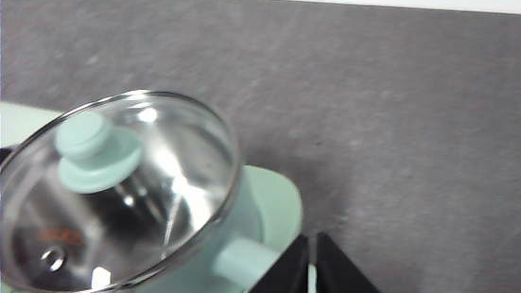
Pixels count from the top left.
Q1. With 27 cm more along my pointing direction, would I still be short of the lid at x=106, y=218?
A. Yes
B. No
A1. B. No

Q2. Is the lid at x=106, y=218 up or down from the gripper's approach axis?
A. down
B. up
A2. A. down

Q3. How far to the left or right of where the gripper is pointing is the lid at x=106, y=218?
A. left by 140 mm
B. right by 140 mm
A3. A. left by 140 mm

